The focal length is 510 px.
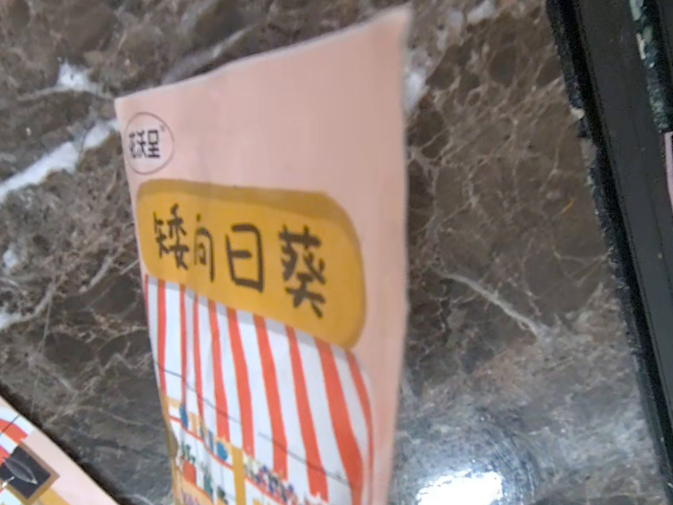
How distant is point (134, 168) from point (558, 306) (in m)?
0.125

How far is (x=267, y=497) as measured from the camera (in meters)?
0.106

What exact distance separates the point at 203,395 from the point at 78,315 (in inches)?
2.27

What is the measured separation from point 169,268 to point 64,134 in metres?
0.048

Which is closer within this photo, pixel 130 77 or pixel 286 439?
pixel 286 439

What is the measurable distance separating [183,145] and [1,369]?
95 millimetres

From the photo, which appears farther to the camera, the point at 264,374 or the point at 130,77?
the point at 130,77

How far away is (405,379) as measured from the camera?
0.511 ft

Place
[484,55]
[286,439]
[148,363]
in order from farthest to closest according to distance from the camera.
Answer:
[148,363] > [484,55] > [286,439]

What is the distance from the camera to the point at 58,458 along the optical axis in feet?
0.538

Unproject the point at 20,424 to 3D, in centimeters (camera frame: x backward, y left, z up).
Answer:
(-16.2, 10.1, -5.1)

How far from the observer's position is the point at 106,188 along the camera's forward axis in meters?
0.147

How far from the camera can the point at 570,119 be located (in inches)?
5.45

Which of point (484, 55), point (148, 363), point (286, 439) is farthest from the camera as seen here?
point (148, 363)

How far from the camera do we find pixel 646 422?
6.07 inches

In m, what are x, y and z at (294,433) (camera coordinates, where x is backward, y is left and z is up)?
(-0.100, 0.008, -0.034)

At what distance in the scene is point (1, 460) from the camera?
16.4 cm

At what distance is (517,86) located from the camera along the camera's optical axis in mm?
137

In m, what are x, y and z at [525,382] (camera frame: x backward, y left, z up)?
(-0.153, -0.059, -0.038)

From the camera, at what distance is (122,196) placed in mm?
147

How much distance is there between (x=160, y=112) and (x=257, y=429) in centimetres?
7.7

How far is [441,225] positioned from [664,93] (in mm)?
107

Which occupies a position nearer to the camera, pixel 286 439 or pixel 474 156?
pixel 286 439
